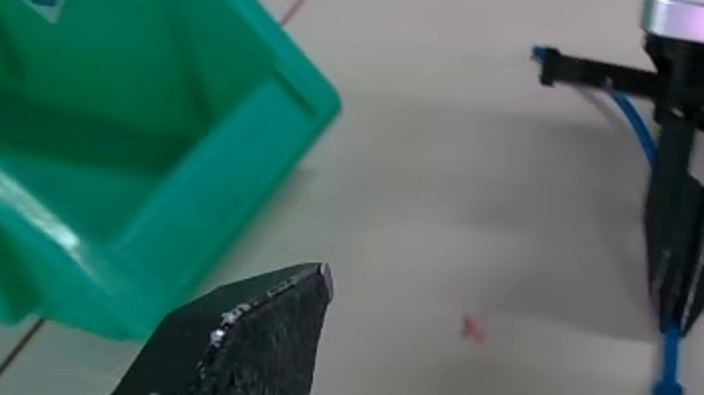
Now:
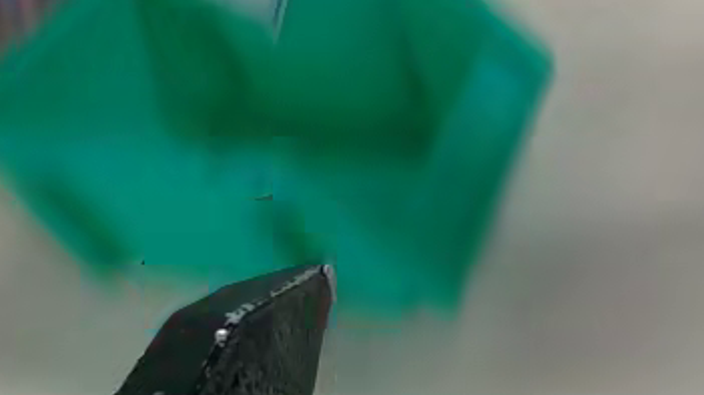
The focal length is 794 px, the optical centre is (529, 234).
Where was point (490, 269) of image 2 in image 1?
hidden
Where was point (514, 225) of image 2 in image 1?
[267, 252]
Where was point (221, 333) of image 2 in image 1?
on the gripper
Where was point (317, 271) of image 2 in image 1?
on the gripper
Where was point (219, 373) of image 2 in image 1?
on the gripper
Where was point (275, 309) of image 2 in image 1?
on the gripper
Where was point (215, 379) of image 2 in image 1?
on the gripper
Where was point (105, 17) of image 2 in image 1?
out of view
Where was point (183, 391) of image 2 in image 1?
on the gripper
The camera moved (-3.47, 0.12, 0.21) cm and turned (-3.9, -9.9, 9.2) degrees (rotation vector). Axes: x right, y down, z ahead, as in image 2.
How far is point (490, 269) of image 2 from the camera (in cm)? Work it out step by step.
Match in image 1: hidden, so can't triangulate
Estimated depth ≈ 26.1 cm
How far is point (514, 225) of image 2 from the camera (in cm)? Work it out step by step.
Match in image 1: (267, 252)
Lens distortion: small
Without the rotation = (267, 252) rotated by (3.9, 9.9, -9.2) degrees = (414, 228)
Parallax in x = 414 - 514 = -100 px
Pixels from centre = 414 - 529 = -115 px
Depth = (focal length × move right - pixels from centre × move ahead) / parallax = (794 × (-3.47) - (-115) × 0.21) / (-100) = (-2755.18 - (-24.15)) / (-100) = -2731.03 / (-100) = 27.3 cm
